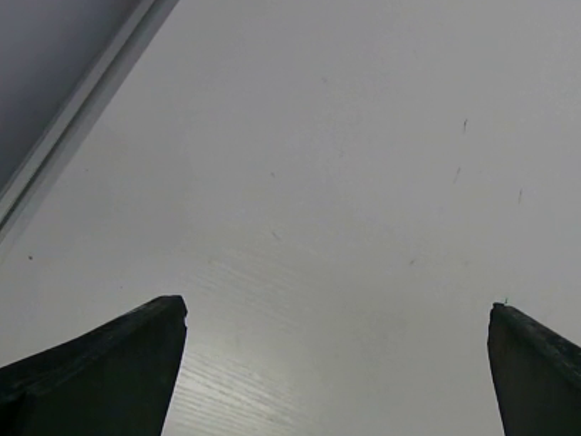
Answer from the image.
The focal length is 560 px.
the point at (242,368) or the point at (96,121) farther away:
the point at (96,121)
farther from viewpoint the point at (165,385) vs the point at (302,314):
the point at (302,314)
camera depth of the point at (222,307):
0.435 metres
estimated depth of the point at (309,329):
0.435 metres
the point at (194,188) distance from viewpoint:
0.474 metres
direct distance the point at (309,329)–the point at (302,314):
0.014 metres
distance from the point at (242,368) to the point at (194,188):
0.153 metres
